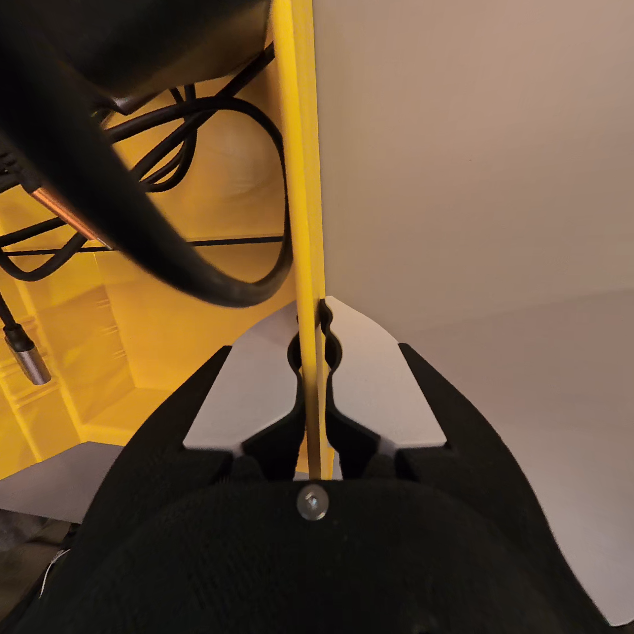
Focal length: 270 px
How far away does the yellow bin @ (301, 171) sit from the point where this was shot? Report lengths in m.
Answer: 0.076 meters
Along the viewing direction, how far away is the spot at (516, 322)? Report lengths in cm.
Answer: 16.6 centimeters
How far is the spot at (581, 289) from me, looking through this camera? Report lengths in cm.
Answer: 15.3 centimeters
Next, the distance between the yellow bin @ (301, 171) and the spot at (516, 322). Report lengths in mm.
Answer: 163 millimeters
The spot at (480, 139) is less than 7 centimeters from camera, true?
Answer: Nope
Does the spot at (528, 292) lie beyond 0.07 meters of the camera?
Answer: Yep
